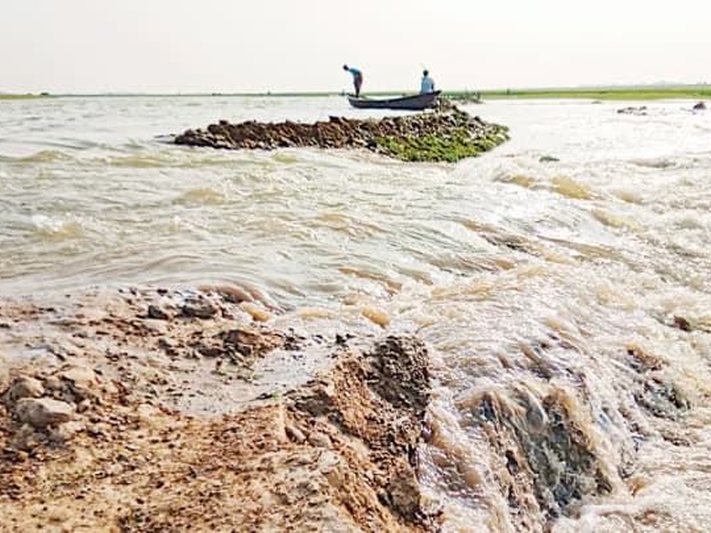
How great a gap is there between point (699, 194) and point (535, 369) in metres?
11.1

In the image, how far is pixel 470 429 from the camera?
4010 millimetres

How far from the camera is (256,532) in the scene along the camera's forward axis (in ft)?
8.36

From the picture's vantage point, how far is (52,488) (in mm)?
2795

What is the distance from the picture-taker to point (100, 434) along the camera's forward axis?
324cm

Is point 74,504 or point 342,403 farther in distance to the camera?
point 342,403

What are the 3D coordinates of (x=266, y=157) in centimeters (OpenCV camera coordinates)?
(-199, -246, 1582)

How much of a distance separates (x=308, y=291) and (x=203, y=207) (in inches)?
165

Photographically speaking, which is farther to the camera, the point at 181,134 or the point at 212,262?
the point at 181,134

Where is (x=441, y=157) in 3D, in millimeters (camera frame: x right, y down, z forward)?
(2418, -3062, 19519)

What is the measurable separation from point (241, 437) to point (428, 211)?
7419 mm

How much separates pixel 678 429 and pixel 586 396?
900 millimetres

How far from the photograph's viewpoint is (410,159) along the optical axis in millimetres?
18429

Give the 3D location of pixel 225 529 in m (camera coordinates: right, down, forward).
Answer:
(-0.47, 0.96, 2.56)

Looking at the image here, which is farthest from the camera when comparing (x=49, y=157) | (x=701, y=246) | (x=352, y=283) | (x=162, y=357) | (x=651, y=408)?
(x=49, y=157)

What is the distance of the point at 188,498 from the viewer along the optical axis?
277cm

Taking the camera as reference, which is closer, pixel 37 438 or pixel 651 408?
pixel 37 438

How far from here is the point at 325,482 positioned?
282 cm

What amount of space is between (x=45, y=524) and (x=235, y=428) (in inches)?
38.3

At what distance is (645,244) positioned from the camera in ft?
33.0

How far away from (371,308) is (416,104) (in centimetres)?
3207

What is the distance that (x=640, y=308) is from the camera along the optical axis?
23.9ft

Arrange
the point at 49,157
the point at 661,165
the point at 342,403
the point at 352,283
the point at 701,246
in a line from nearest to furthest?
the point at 342,403 < the point at 352,283 < the point at 701,246 < the point at 49,157 < the point at 661,165
